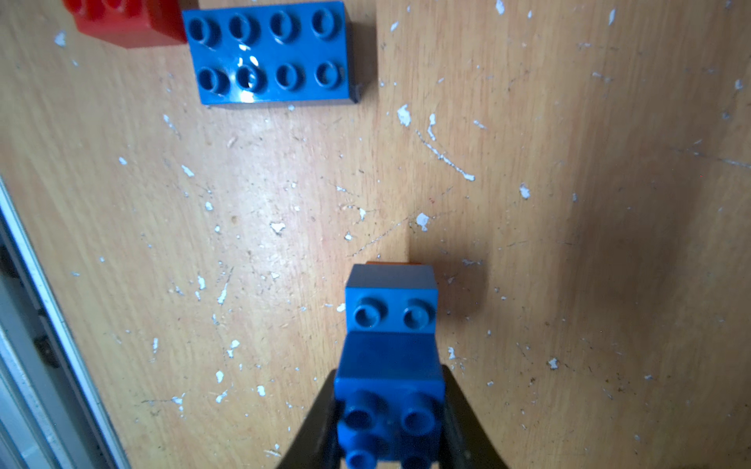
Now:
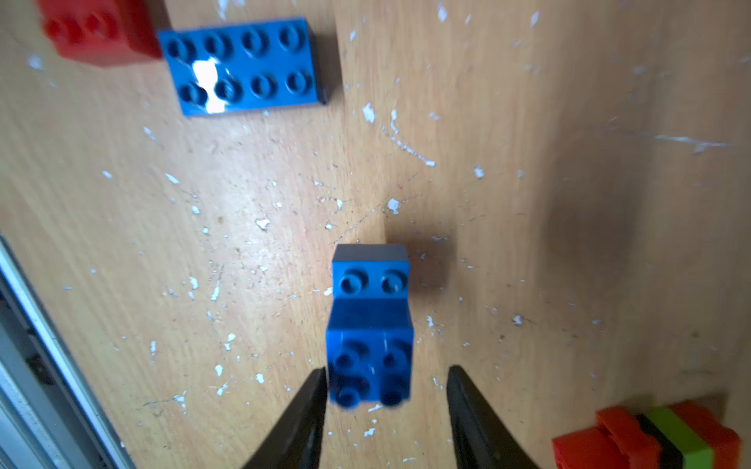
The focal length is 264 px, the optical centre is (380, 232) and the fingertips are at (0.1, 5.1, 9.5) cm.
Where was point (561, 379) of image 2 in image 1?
[597, 436]
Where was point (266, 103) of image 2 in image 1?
[292, 96]
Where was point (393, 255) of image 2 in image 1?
[419, 282]
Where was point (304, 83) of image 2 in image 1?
[335, 76]
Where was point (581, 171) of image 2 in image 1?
[648, 200]
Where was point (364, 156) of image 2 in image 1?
[394, 163]
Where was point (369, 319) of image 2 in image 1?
[388, 361]
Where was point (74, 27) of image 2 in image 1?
[95, 2]
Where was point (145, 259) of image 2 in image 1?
[154, 253]
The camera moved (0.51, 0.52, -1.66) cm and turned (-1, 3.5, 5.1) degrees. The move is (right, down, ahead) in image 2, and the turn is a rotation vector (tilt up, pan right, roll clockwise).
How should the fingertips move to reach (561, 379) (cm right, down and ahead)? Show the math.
Match in image 1: (597, 436)
Lens distortion: small
Without the rotation = (597, 436) rotated by (1, -3.5, -5.1) degrees = (585, 401)
Disparity in x = 585 - 561 = 24 px
Pixels from centre = 585 - 380 = 205 px
Depth = (focal length * move right - pixels from centre * move ahead) / disparity = (264 * 0.51 - 205 * (-1.66)) / 24 = (134.64 - (-340.3)) / 24 = 474.94 / 24 = 19.8 cm
Right of the camera ~ 13.6 cm
Down from the camera ~ 10.3 cm
From the fingertips = (right, down, depth) - fingertips = (13.6, 10.3, 19.8) - (0.1, 5.1, 9.5) = (13.5, 5.2, 10.3) cm
Between the fingers? no
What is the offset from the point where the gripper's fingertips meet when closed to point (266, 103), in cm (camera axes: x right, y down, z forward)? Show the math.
Match in image 1: (292, 96)
Lens distortion: small
Without the rotation = (292, 96) rotated by (1, -3.5, -5.1) degrees = (260, 96)
Disparity in y = 96 - 103 = -7 px, too small to triangulate
Depth ~ 12.0 cm
Right of the camera ~ -5.2 cm
Down from the camera ~ -5.5 cm
From the fingertips = (right, down, depth) - fingertips = (-5.2, -5.5, 12.0) - (0.1, 5.1, 9.5) = (-5.3, -10.6, 2.5) cm
Between the fingers? no
